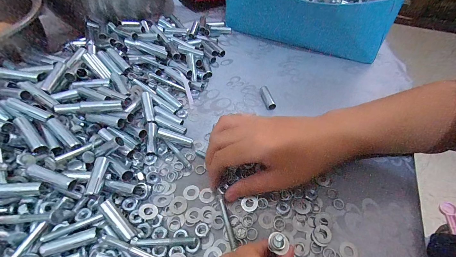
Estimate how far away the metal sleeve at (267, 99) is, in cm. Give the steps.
Edge pixels: (261, 86), (272, 110)
Real size ≈ 3.7 cm
Apparent size = √((272 − 261)² + (110 − 86)²) = 26 px
Focal length ≈ 230 px
Distance = focal length × real size / apparent size = 230 × 3.7 / 26 = 32.7 cm
